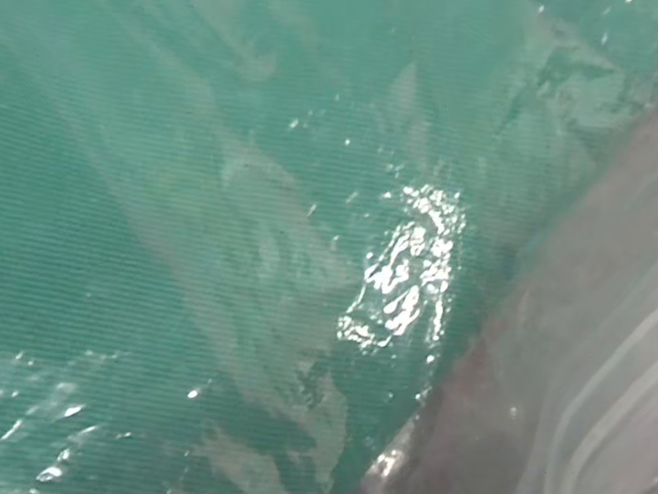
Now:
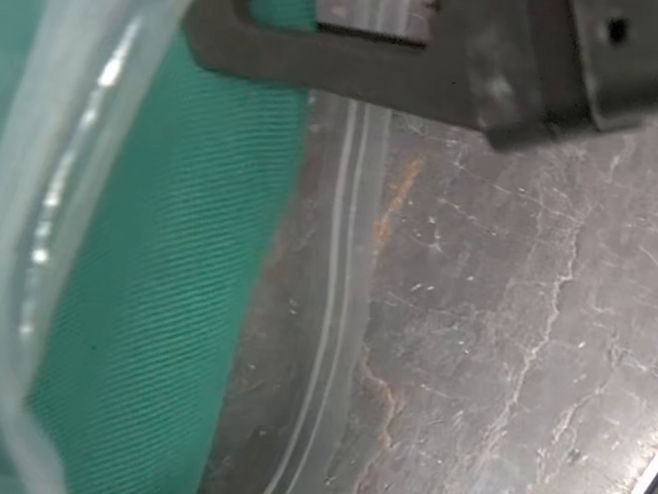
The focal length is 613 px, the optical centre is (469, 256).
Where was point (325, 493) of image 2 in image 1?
out of view
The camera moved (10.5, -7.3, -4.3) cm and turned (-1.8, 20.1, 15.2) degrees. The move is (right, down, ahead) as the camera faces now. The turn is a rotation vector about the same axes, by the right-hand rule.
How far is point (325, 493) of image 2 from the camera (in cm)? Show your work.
Same point in image 1: out of view, so can't triangulate
Depth: about 24.3 cm
